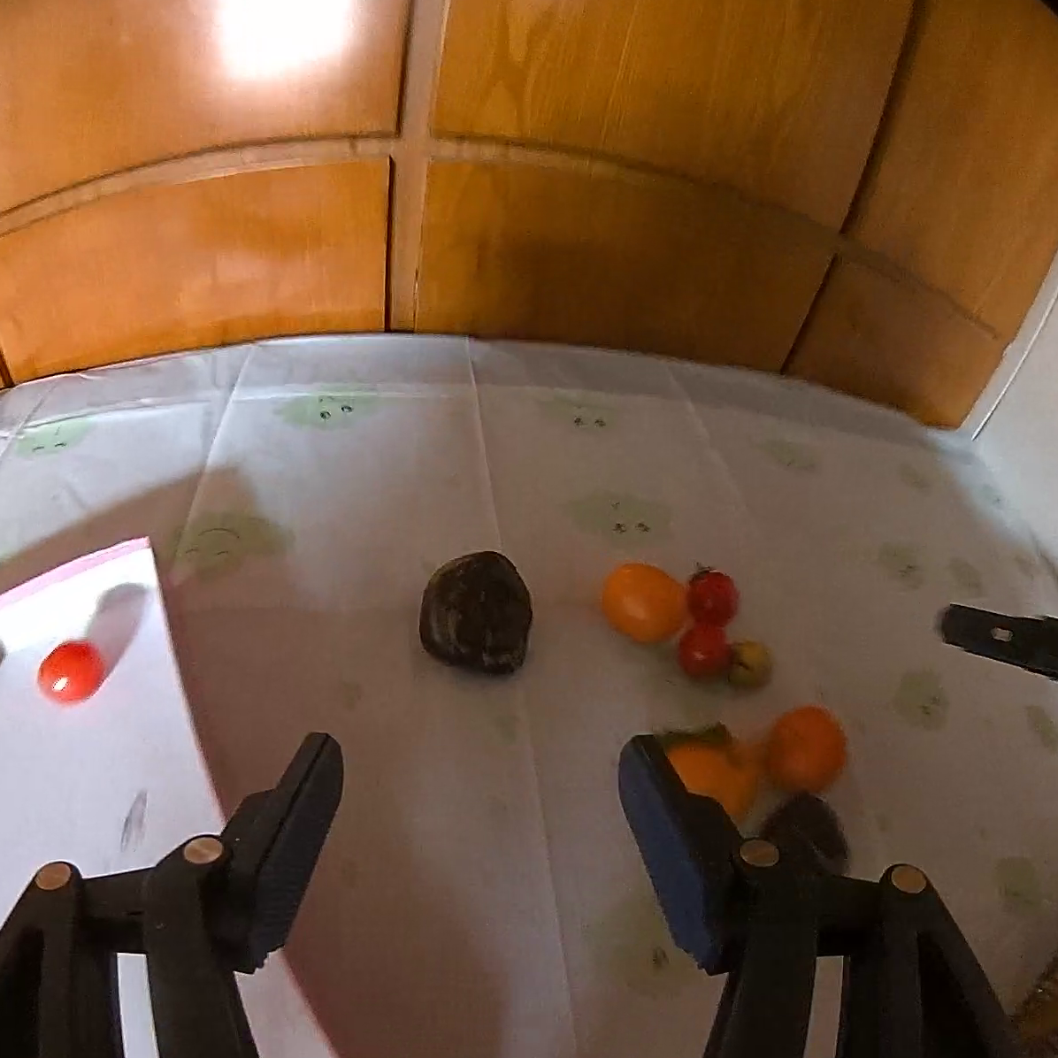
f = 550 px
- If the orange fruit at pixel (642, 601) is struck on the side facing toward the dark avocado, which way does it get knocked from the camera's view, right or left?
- right
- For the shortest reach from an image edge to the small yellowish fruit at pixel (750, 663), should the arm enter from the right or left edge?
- right
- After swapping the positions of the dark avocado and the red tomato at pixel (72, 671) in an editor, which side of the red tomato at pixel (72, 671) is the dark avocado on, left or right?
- left
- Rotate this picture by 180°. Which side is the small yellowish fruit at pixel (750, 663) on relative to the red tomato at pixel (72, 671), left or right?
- left
